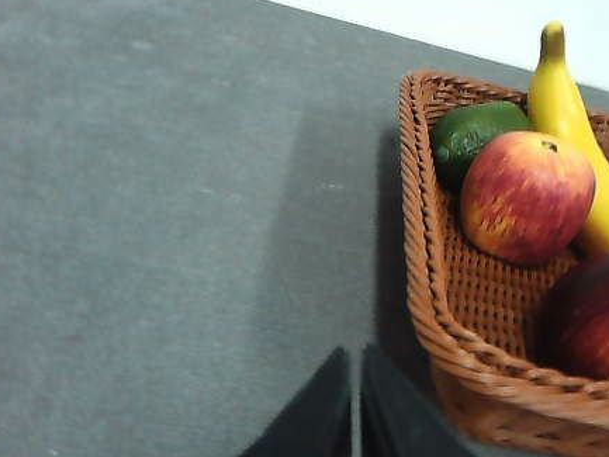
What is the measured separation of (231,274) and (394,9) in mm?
468

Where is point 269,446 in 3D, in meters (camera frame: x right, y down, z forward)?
(-0.005, 0.029, 0.087)

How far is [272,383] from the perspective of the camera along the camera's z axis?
26.5 centimetres

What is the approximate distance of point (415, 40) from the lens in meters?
0.695

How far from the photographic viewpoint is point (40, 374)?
9.69 inches

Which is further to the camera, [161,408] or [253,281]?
[253,281]

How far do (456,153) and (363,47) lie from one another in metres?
0.293

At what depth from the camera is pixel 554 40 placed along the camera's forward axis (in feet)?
1.271

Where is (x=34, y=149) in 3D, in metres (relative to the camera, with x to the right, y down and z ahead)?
(-0.146, -0.043, 0.361)

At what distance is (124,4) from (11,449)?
17.72 inches

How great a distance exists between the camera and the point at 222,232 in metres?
0.339

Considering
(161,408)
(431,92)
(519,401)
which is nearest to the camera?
(519,401)

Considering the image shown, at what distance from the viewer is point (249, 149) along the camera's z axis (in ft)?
1.358

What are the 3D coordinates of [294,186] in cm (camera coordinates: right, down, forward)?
(-0.6, -2.6, 39.1)

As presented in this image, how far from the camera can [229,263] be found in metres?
0.320

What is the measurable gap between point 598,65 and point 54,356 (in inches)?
25.80

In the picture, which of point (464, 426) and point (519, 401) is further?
point (464, 426)

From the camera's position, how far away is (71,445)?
0.744ft

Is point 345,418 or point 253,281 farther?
point 253,281

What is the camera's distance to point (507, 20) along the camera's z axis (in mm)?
675

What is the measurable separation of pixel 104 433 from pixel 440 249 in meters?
0.144

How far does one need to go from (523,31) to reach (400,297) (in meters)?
0.476

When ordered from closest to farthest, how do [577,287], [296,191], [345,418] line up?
[345,418] < [577,287] < [296,191]
